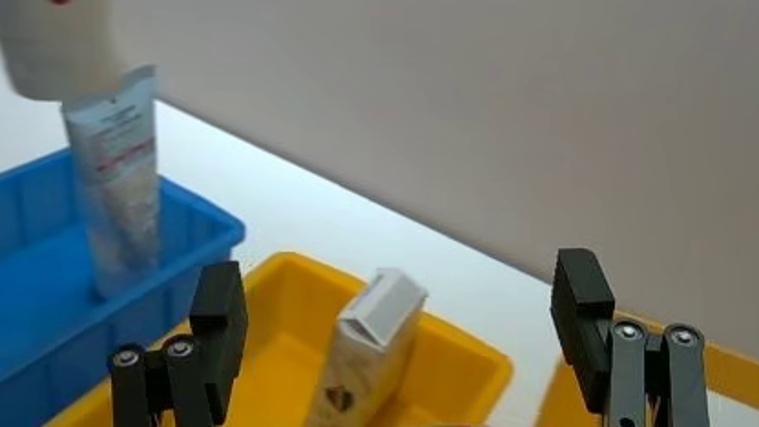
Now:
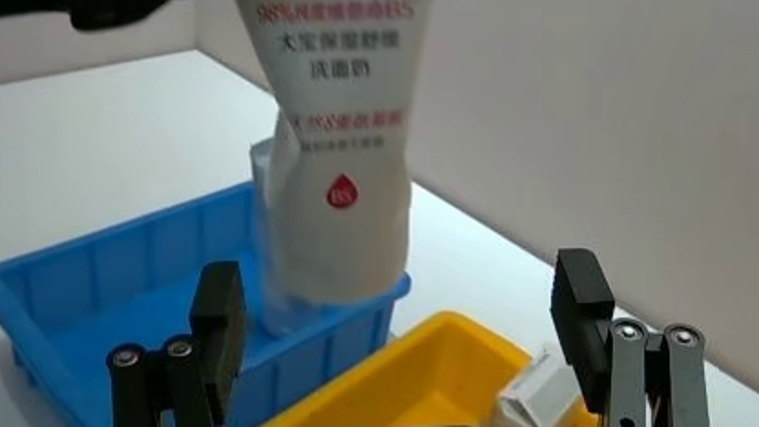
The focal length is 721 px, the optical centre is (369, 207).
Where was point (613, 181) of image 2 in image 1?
[431, 117]
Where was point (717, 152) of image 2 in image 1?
[520, 79]
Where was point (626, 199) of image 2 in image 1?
[445, 133]
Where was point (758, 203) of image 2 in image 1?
[558, 123]
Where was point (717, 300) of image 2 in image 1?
[533, 217]
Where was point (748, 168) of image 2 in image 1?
[547, 91]
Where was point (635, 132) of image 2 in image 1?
[446, 67]
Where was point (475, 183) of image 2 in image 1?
[302, 133]
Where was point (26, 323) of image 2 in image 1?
out of view
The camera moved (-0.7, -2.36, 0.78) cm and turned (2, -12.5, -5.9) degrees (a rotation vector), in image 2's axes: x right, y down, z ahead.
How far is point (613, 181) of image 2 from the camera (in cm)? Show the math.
Same point in image 1: (431, 117)
Lens distortion: small
Corrected for the turn = (431, 117) rotated by (-2, 12.5, 5.9) degrees = (603, 154)
Shift in y = 154 - 181 = -27 px
Pixels from centre = 154 - 207 = -53 px
Depth = (focal length * move down - pixels from centre * move ahead) / shift = (721 * (-2.36) - (-53) * 0.78) / (-27) = (-1701.56 - (-41.34)) / (-27) = -1660.22 / (-27) = 61.5 cm
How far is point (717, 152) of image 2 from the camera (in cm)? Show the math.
Same point in image 1: (520, 79)
Lens distortion: small
Corrected for the turn = (520, 79) rotated by (-2, 12.5, 5.9) degrees = (706, 122)
Shift in y = 122 - 152 = -30 px
Pixels from centre = 122 - 207 = -85 px
Depth = (focal length * move down - pixels from centre * move ahead) / shift = (721 * (-2.36) - (-85) * 0.78) / (-30) = (-1701.56 - (-66.3)) / (-30) = -1635.26 / (-30) = 54.5 cm
